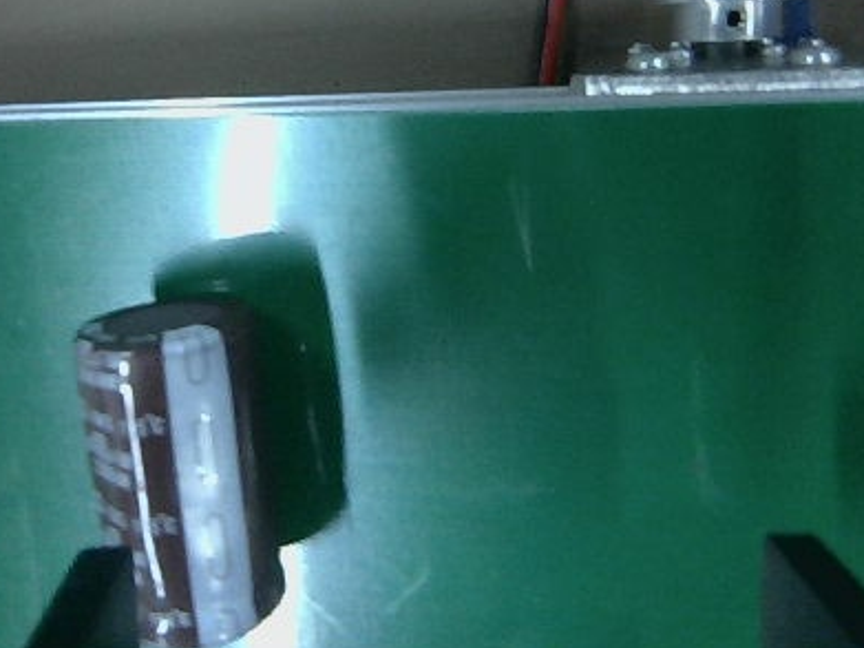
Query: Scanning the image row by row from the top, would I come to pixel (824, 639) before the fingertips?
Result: no
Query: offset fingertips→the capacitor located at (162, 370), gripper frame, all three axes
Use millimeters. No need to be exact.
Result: left by 45 mm, up by 28 mm and forward by 11 mm
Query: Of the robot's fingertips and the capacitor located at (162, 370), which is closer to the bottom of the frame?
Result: the robot's fingertips
